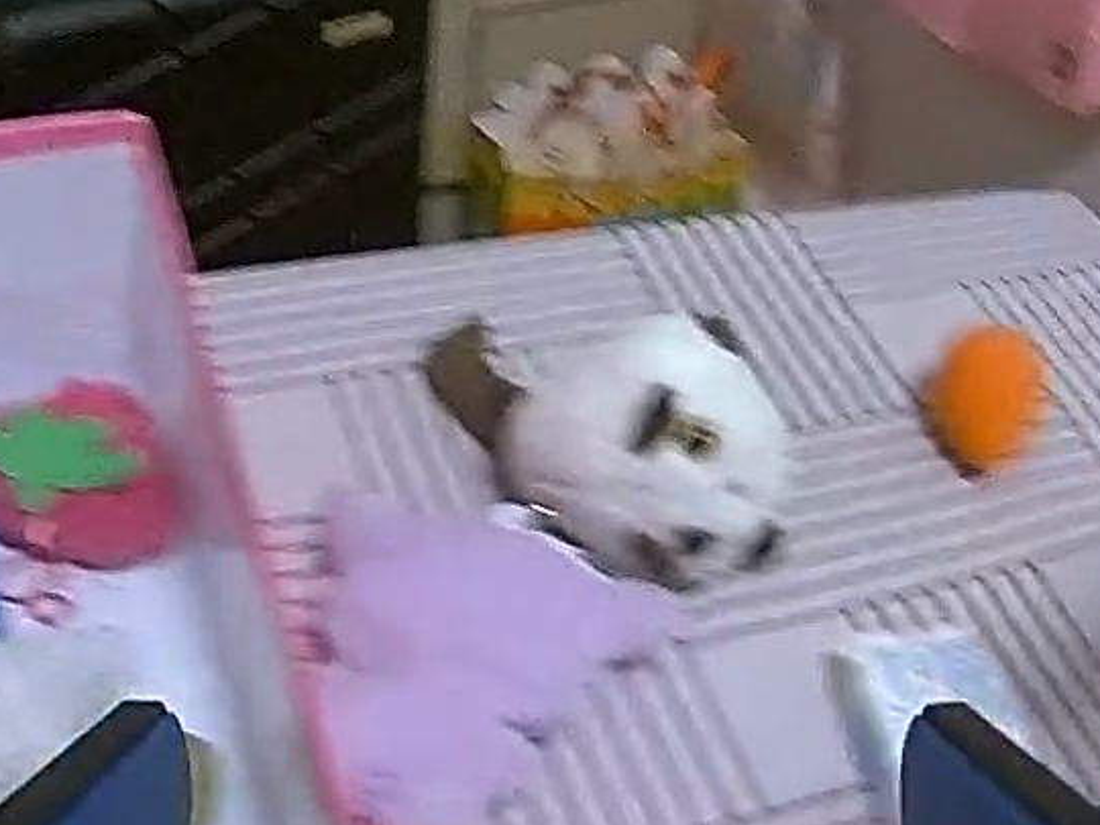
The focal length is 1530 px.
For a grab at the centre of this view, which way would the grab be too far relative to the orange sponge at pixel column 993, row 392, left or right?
Left
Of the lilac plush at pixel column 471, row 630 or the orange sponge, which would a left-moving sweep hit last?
The lilac plush
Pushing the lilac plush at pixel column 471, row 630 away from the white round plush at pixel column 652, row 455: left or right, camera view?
Left
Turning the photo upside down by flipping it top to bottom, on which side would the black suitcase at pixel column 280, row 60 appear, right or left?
Left
